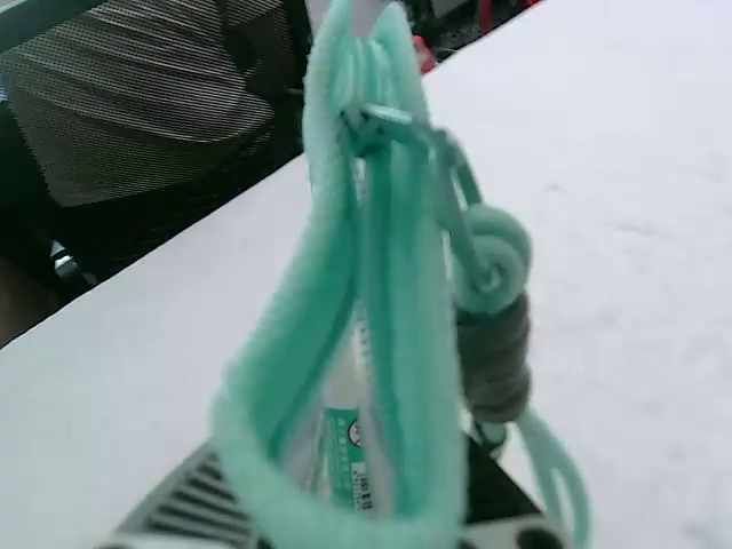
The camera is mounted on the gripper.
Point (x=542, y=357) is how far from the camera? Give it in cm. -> 25.4 cm.
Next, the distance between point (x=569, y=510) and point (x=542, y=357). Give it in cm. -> 6.9 cm.
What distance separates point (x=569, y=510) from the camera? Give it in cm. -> 21.3 cm.
